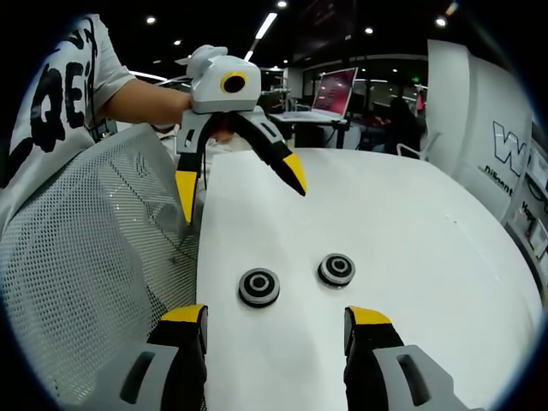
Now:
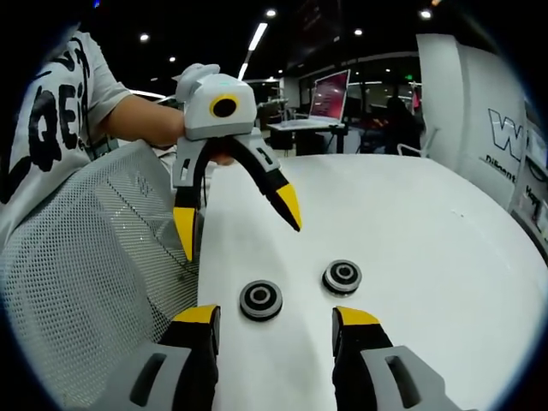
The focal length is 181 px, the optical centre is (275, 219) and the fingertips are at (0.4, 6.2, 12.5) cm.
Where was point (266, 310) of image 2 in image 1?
[264, 297]
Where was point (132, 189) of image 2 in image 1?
[133, 173]
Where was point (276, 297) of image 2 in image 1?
[274, 285]
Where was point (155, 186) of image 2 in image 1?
[156, 167]
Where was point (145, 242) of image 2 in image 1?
[145, 225]
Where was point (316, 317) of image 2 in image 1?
[311, 306]
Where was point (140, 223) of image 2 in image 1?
[140, 204]
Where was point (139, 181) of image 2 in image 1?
[140, 163]
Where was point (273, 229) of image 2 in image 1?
[273, 216]
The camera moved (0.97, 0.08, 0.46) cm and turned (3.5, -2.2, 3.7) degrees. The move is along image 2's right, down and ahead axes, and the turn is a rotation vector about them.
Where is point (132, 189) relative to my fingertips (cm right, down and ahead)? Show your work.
In image 1: (133, 173)
Lens distortion: too large to triangulate
Estimated depth ~ 18.2 cm
Right of the camera ~ -18.9 cm
Down from the camera ~ -3.9 cm
Offset = (right, down, depth) - fingertips = (-18.9, -3.9, 18.2) - (0.4, 6.2, 12.5) = (-19.3, -10.1, 5.7) cm
Between the fingers? no
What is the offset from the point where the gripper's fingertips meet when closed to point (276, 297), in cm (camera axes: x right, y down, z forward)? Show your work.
In image 1: (274, 285)
Lens distortion: small
With the camera's turn undone = (274, 285) rotated by (-3.5, 2.2, -3.7) degrees = (286, 298)
Parallax in x = 286 - 276 = 10 px
Pixels from centre = 286 - 275 = 11 px
Depth = (focal length * move right - pixels from centre * move ahead) / parallax = (181 * 0.97 - 11 * 0.46) / 10 = (175.57 - 5.06) / 10 = 170.51 / 10 = 17.1 cm
Right of the camera ~ 0.0 cm
Down from the camera ~ 7.9 cm
Offset = (right, down, depth) - fingertips = (0.0, 7.9, 17.1) - (0.4, 6.2, 12.5) = (-0.4, 1.7, 4.6) cm
Between the fingers? no
